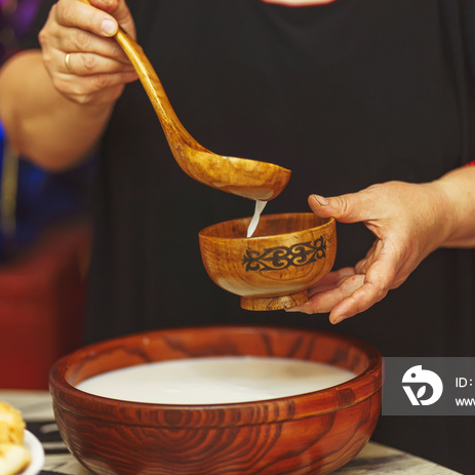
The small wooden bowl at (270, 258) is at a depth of 95.0 cm.
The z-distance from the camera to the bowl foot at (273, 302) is 99.6 cm.
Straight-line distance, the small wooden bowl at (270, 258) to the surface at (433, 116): 34.9 cm.
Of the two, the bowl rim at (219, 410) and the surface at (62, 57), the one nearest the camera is the bowl rim at (219, 410).
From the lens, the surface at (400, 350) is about 125.0 cm away.
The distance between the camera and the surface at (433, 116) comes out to 120.4 cm.
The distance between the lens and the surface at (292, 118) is 122.5 cm.
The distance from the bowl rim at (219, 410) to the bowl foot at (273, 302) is 17.6 cm.
